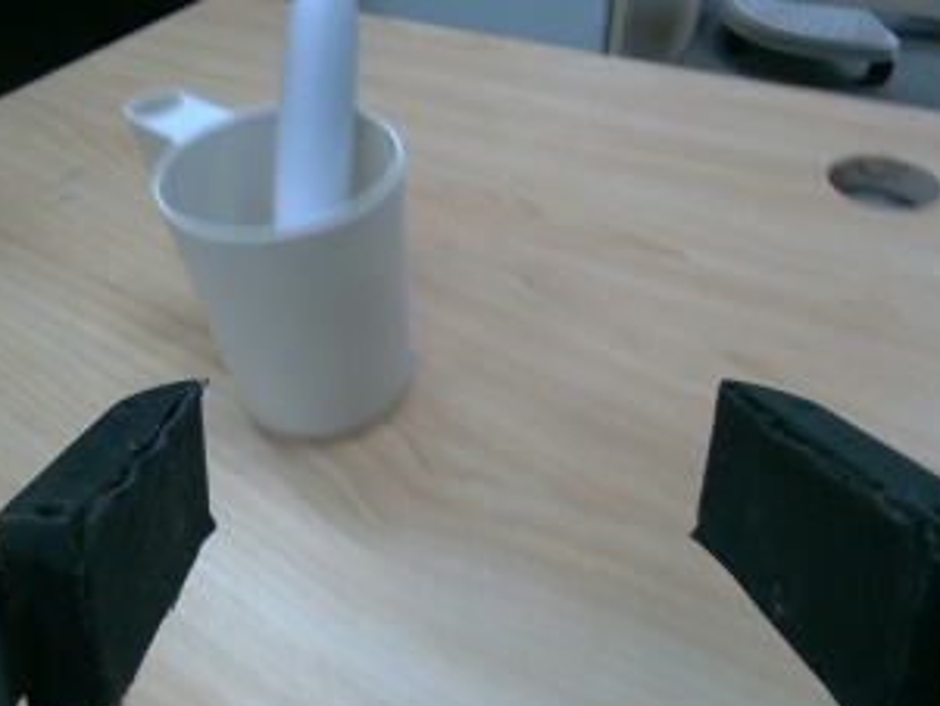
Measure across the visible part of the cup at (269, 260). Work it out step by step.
Real size ≈ 11.3 cm
Opposite edges: (264, 107), (275, 431)
Size in the image = √((275 − 264)² + (431 − 107)²) = 324 px
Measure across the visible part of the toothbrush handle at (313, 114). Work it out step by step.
Real size ≈ 2.3 cm
Opposite edges: (280, 114), (355, 116)
Size in the image = √((355 − 280)² + (116 − 114)²) = 75 px
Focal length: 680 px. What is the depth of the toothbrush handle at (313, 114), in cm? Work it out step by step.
Distance from the camera = focal length × real size / size in the image = 680 × 2.3 / 75 = 20.9 cm
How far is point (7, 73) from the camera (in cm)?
93.4
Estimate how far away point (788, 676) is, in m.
0.185
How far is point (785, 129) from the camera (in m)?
0.375
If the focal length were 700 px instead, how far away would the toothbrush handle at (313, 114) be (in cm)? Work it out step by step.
Distance from the camera = focal length × real size / size in the image = 700 × 2.3 / 75 = 21.5 cm
